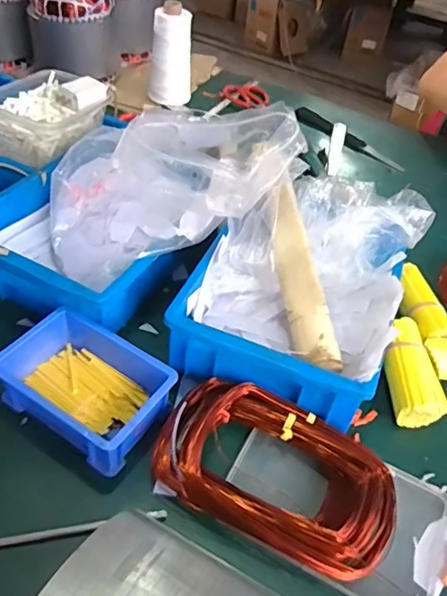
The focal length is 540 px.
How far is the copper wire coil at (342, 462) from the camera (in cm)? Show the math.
Endpoints: (167, 418), (391, 535)
Real size ≈ 21.8 cm
Size in the image = √((391 − 167)² + (535 − 418)²) = 253 px
Distance = focal length × real size ÷ size in the image = 540 × 21.8 ÷ 253 = 46.5 cm
